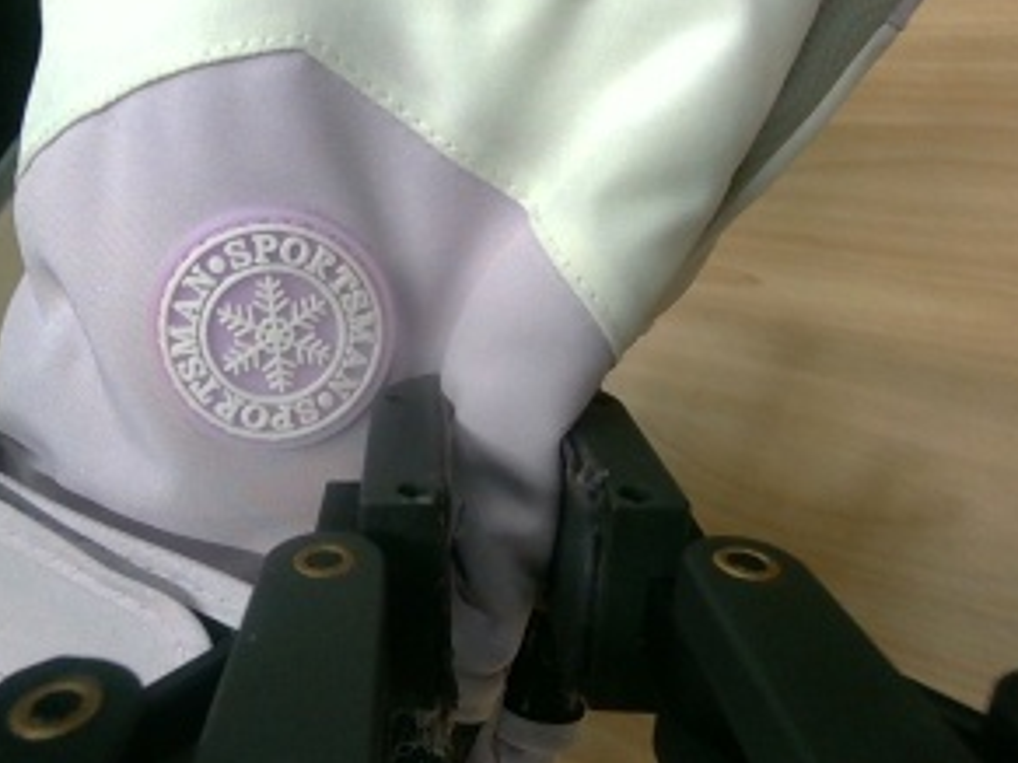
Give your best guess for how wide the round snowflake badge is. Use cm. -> approximately 2.6 centimeters
